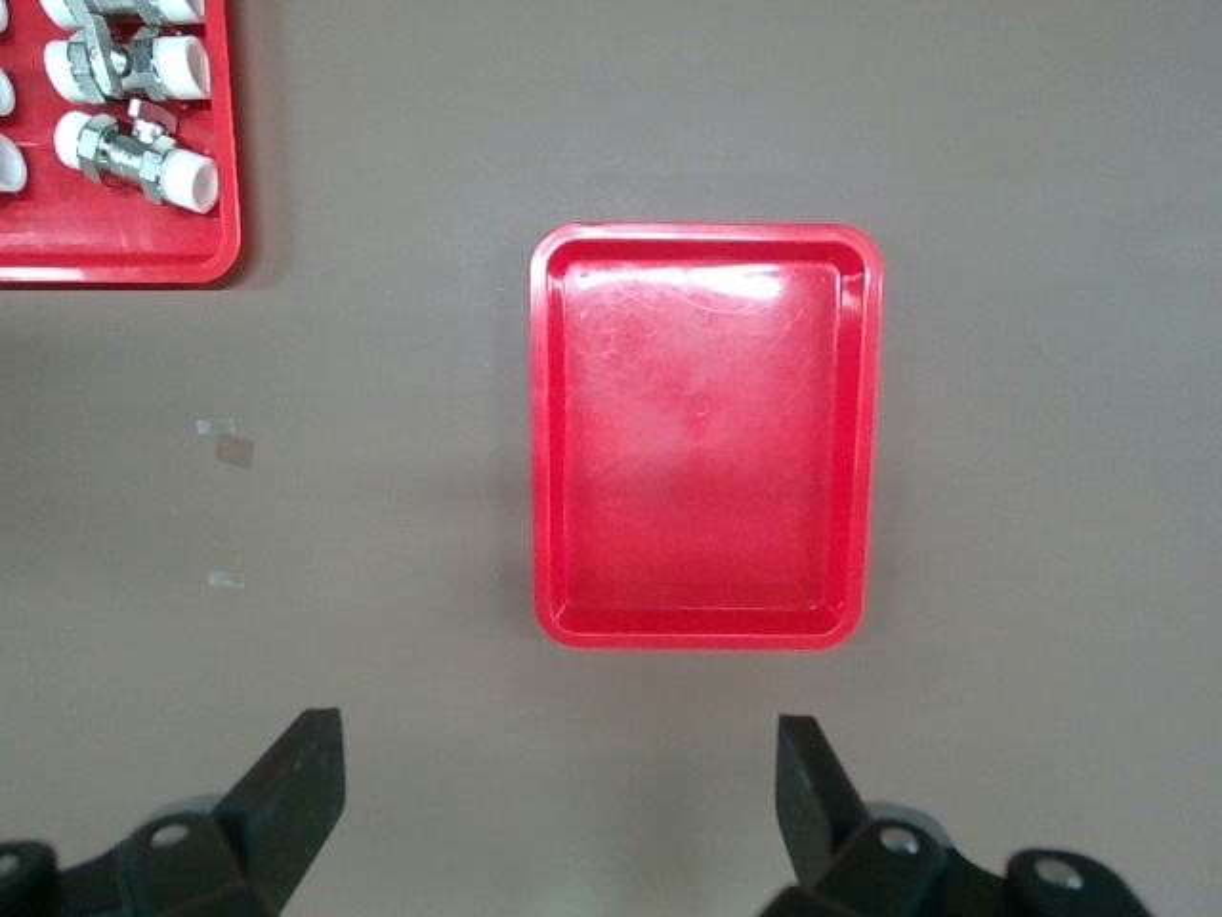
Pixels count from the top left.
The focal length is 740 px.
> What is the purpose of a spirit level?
It shows whether a surface is truly horizontal or vertical.
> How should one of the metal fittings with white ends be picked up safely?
Grasp it firmly across its metal body, taking care not to disturb the neighbouring fittings.
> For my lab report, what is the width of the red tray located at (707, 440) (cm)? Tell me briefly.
Roughly 26.4 centimetres.
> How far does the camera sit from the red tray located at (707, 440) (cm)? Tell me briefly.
It's about 59.7 centimetres away.
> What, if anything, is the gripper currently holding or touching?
Nothing; its jaws are empty.
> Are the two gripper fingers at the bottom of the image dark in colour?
Yes, they are black.
